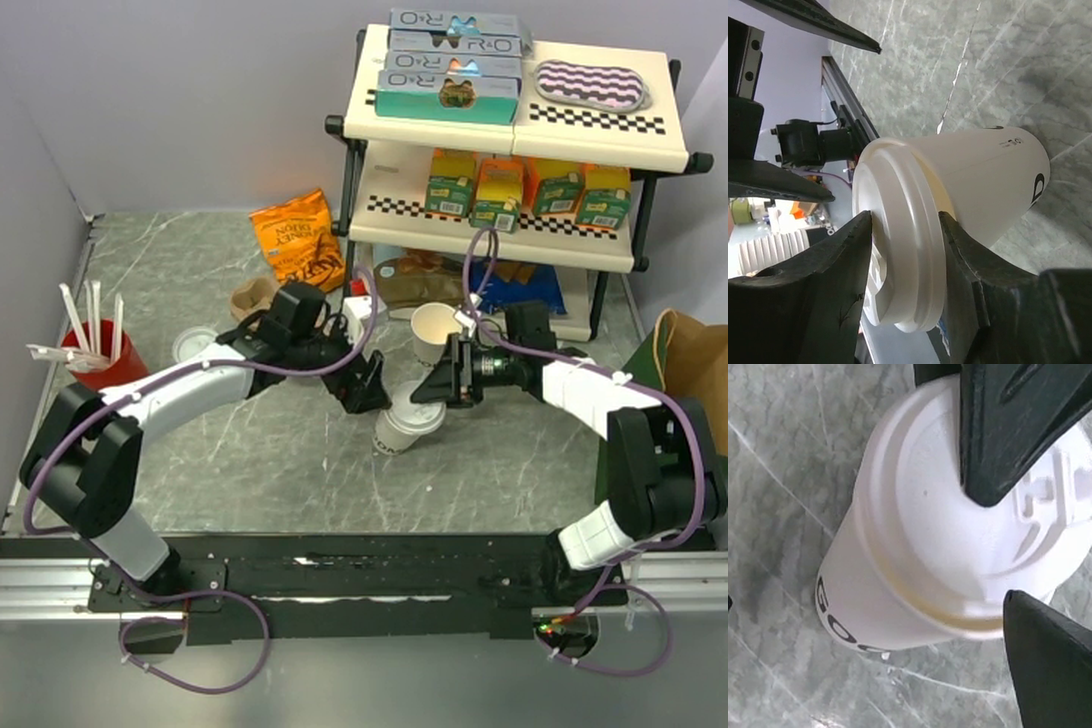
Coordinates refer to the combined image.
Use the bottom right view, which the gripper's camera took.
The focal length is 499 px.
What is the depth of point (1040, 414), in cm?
15.2
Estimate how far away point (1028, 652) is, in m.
0.125
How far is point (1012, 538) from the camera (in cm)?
16.3
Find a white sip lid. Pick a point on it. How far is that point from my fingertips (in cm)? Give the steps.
Where the fingertips would meet: at (862, 600), depth: about 14.9 cm
White sip lid: at (935, 532), depth: about 16.1 cm
Forward = object depth - fingertip depth = 16.1 - 14.9 = 1.2 cm
Right of the fingertips: about 2.3 cm
Down from the fingertips: about -2.1 cm
Distance = sqrt(forward^2 + right^2 + down^2) = sqrt(1.2^2 + 2.3^2 + (-2.1)^2) = 3.3 cm
